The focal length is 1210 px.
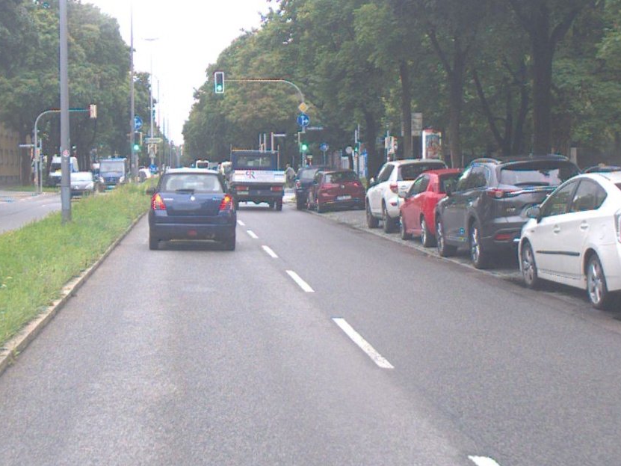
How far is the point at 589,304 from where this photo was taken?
47.8ft

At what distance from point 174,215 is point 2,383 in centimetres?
1367

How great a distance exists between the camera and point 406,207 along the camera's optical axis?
2689 cm

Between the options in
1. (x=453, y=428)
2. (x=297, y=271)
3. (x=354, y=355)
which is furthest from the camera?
(x=297, y=271)

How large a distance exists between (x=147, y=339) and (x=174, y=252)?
1120cm

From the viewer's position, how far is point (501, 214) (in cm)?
1900

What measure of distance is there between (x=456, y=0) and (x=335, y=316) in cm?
1486

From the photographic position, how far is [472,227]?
20119 mm

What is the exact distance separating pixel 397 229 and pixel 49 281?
60.0 ft

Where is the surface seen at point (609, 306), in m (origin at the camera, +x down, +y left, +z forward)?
(0.78, -3.36, 14.03)

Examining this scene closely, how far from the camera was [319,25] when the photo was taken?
4091cm

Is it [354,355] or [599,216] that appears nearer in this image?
[354,355]

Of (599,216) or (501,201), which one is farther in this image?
(501,201)

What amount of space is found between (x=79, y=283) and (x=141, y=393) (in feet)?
23.0

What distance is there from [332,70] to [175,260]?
25727 millimetres

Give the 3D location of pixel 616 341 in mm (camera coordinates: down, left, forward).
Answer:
(949, -2817, 11510)

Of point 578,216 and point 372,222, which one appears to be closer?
point 578,216

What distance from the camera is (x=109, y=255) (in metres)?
20.3

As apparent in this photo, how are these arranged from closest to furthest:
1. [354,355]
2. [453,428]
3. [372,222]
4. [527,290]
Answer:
[453,428] → [354,355] → [527,290] → [372,222]

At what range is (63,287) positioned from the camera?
13612 mm

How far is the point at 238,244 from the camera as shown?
25060 millimetres

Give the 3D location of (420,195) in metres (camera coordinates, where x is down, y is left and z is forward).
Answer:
(-0.75, -2.28, 25.49)

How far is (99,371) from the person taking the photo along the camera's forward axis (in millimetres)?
9127
